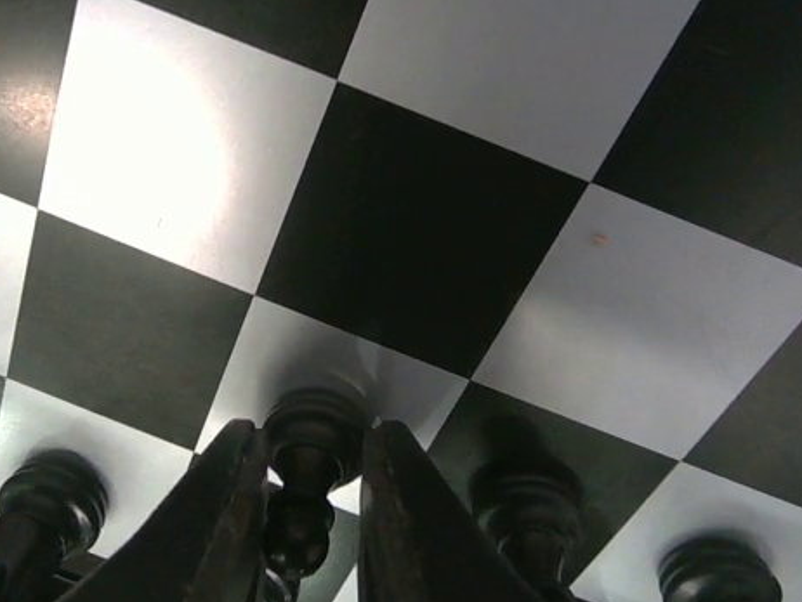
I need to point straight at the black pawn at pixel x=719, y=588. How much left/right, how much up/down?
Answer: 0.056 m right; 0.016 m down
